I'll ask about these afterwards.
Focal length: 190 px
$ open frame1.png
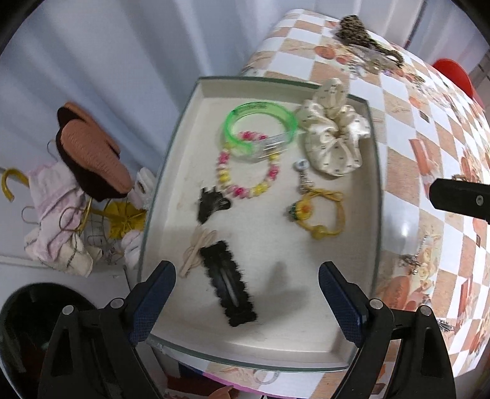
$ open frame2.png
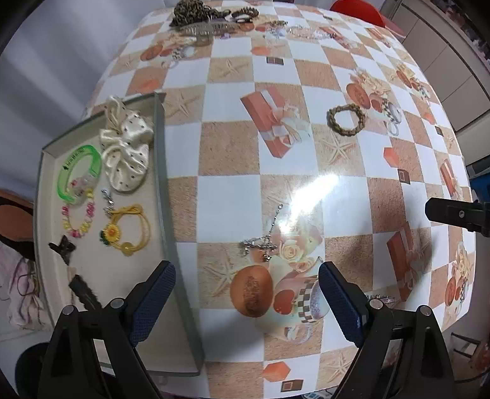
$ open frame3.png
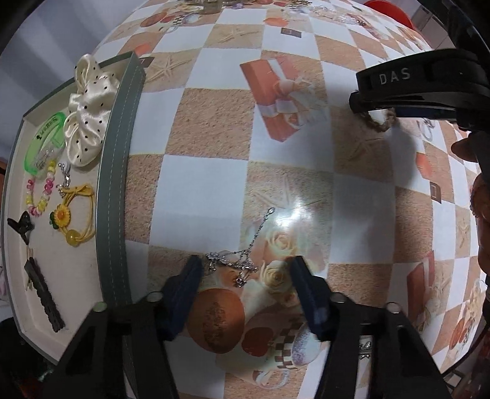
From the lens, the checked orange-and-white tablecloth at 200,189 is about 13.1 cm away.
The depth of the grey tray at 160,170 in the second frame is 17.3 cm.
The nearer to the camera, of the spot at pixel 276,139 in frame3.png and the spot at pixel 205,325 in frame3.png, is the spot at pixel 205,325 in frame3.png.
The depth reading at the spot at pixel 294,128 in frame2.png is 20.9 cm.
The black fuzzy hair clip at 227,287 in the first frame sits 16.5 cm from the camera.
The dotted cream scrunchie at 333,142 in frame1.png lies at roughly 17.6 cm from the camera.
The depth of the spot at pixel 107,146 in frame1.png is 33.7 cm.
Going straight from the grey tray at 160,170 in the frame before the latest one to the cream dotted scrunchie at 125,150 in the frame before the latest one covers 4.0 cm.
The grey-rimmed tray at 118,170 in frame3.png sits 11.9 cm from the camera.
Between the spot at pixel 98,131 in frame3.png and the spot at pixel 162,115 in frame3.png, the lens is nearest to the spot at pixel 98,131 in frame3.png.
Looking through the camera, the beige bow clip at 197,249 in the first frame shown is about 18.0 cm away.
